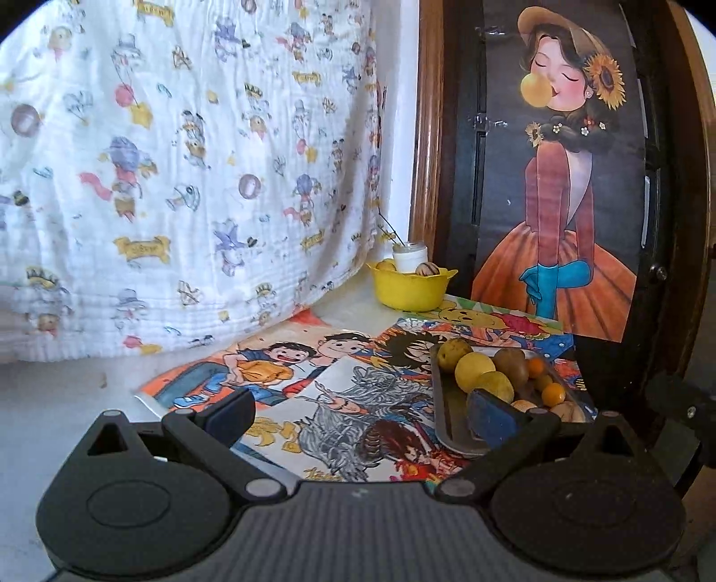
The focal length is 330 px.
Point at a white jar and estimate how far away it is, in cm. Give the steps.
Location: (408, 255)
Opposite edges: (394, 259), (427, 256)
Span in pixels = sqrt((427 - 394)**2 + (259 - 256)**2) = 33 px
Real span ~ 7.6 cm
Distance = focal length * real span / span in pixels = 330 * 7.6 / 33 = 76.0 cm
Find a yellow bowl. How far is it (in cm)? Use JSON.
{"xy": [406, 292], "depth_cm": 72.7}
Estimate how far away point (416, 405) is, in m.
0.374
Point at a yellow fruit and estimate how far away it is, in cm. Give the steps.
Location: (453, 348)
Opposite edges: (439, 367), (463, 340)
Span in pixels = sqrt((463 - 439)**2 + (367 - 340)**2) = 36 px
Real span ~ 5.2 cm
Distance = focal length * real span / span in pixels = 330 * 5.2 / 36 = 47.7 cm
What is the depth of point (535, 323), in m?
0.743
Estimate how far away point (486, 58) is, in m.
0.847
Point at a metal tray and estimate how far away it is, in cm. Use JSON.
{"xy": [453, 433], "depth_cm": 33.1}
